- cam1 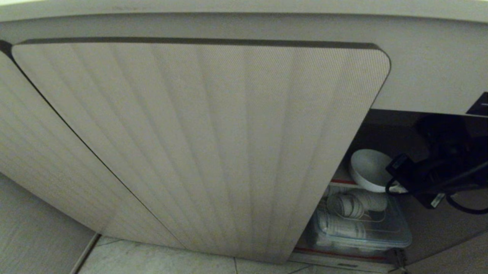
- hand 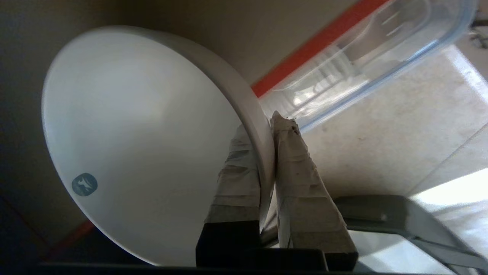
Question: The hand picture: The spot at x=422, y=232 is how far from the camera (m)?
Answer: 0.466

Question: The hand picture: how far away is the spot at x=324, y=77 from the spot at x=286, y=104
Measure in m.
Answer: 0.064

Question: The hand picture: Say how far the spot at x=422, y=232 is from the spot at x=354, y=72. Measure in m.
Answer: 0.364

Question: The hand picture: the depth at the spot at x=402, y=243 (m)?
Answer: 0.439

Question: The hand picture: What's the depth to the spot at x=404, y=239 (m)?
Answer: 0.438

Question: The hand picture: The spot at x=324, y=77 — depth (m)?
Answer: 0.326

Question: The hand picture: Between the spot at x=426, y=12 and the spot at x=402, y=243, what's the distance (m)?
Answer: 0.379

